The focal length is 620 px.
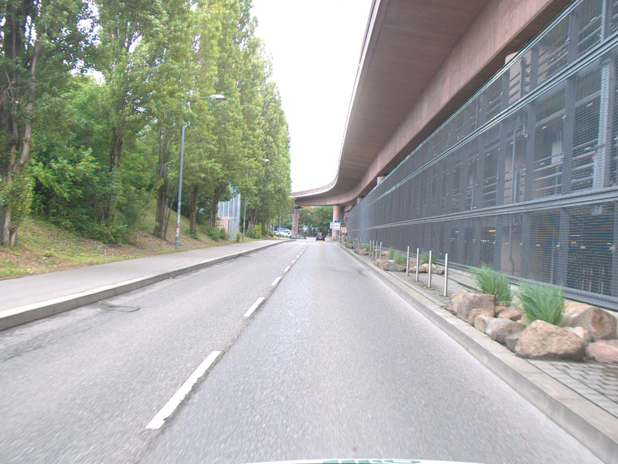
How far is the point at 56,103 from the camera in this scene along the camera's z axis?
19088mm

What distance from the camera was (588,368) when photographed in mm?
6360

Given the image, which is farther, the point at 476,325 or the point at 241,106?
the point at 241,106

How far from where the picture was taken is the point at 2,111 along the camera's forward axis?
19.7m

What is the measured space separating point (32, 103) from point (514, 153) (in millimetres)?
14248

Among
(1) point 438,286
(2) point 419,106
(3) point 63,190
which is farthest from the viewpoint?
(2) point 419,106

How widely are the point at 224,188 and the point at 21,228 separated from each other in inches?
1429

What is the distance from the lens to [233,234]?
206 ft

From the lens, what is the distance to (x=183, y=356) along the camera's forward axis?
7652 mm

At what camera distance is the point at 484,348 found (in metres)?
7.61

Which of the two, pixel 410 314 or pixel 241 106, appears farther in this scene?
pixel 241 106

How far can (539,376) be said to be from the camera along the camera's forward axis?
19.6 feet

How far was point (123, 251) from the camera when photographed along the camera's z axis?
28.4 metres

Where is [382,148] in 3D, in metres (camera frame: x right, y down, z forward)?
(7.73, -8.35, 64.82)

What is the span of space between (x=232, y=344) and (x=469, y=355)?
3.14m

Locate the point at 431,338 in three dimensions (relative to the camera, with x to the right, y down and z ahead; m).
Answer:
(1.76, 1.47, 8.93)

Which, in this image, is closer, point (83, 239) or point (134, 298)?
point (134, 298)

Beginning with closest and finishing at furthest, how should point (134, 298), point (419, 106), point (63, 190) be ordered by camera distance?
point (134, 298) → point (63, 190) → point (419, 106)

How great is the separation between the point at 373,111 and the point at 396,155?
6.00 meters

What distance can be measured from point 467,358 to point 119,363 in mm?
4166

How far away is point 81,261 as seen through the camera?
2243 cm

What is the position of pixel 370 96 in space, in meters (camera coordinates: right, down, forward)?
(4.25, -8.86, 42.63)

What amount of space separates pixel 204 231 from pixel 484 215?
4265 centimetres
